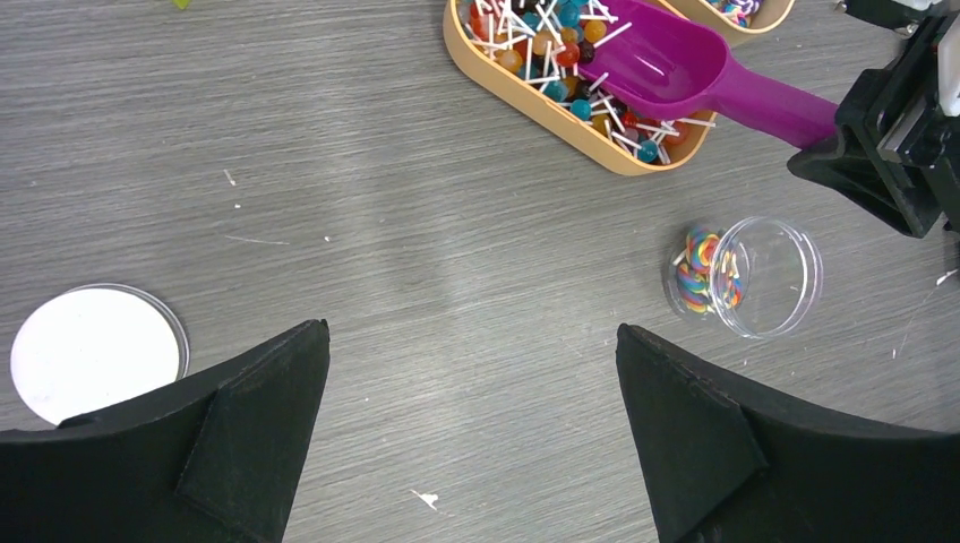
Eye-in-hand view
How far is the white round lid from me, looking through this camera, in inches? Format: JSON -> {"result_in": 10.8}
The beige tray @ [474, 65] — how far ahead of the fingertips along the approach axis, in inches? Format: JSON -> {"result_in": 8.6}
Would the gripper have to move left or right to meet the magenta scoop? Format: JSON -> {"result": "right"}
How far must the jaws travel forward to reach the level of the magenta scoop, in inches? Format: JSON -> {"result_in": 8.3}
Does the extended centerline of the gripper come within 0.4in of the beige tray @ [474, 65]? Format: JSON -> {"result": false}
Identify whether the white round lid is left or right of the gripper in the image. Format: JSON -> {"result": "left"}
